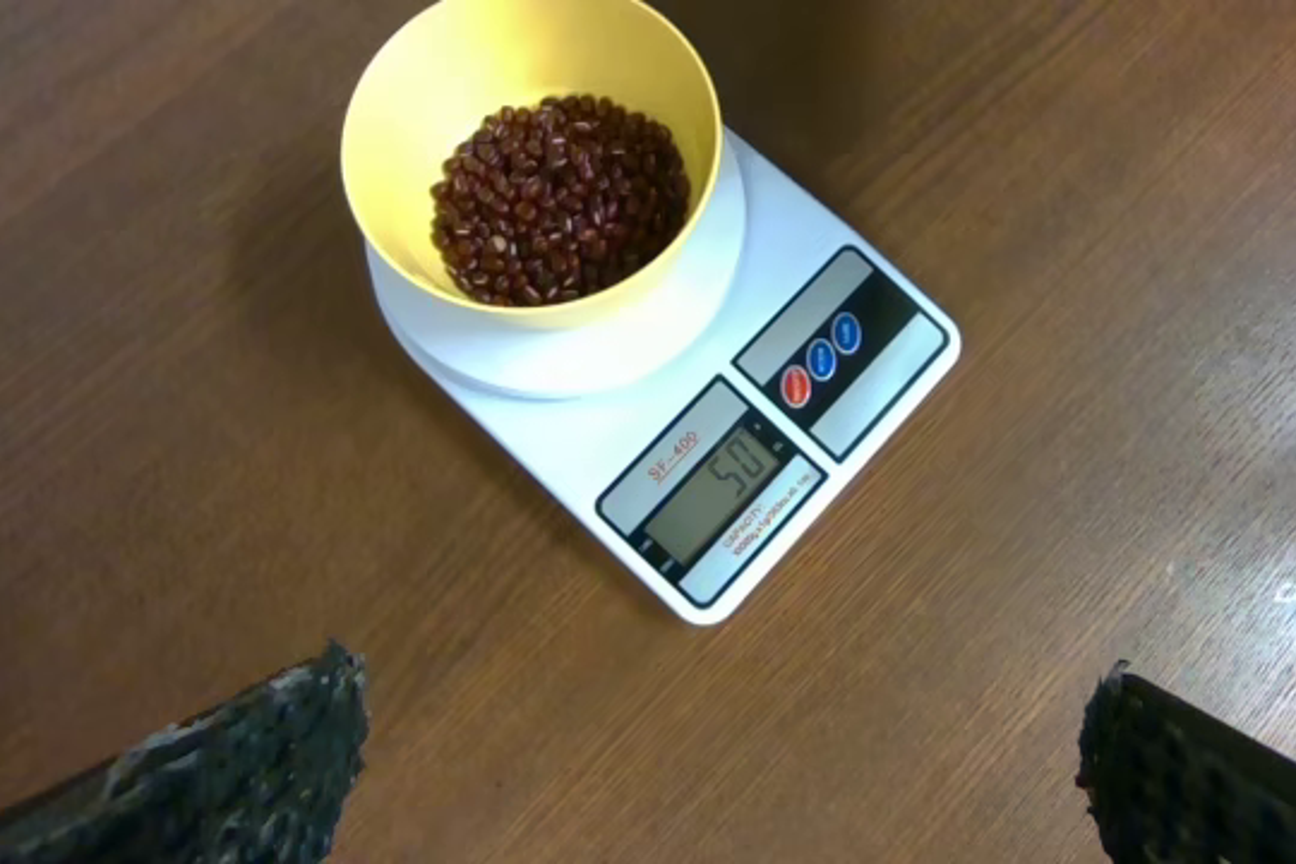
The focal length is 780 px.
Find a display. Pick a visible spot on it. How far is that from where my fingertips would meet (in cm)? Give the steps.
Where the fingertips would meet: at (727, 710), depth ≈ 9.5 cm
Display: at (738, 469), depth ≈ 28.7 cm
Ahead = object depth - fingertip depth = 28.7 - 9.5 = 19.2 cm
Right of the fingertips ≈ 0.2 cm
Down from the fingertips ≈ -2.1 cm
Straight-line distance = √(ahead² + right² + down²) = √(19.2² + 0.2² + (-2.1)²) = 19.3 cm
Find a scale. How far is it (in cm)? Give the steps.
Pixel: (694, 416)
Edges: (520, 462), (784, 176)
Apparent size = √((784 - 520)² + (462 - 176)²) = 389 px
True size ≈ 15.1 cm
Distance from the camera = focal length × true size / apparent size = 780 × 15.1 / 389 = 30.3 cm
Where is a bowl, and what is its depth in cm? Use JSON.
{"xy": [486, 56], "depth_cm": 27.4}
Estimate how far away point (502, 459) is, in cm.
30.6
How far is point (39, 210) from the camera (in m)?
0.333
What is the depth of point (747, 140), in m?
0.340
